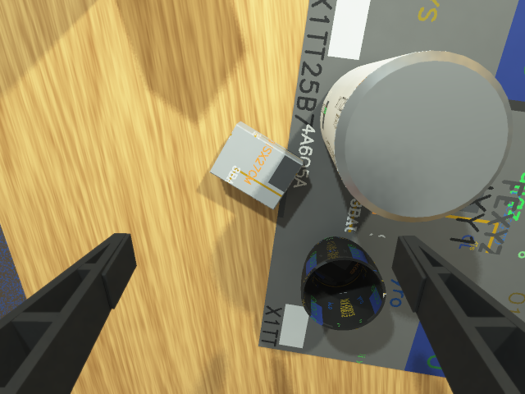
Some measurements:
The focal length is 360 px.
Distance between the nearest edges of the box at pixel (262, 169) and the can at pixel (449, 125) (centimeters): 2.0
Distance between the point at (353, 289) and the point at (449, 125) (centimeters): 16.6
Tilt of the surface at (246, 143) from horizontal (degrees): 0
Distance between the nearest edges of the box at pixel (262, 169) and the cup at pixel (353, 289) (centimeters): 4.1
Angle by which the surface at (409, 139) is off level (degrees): 0
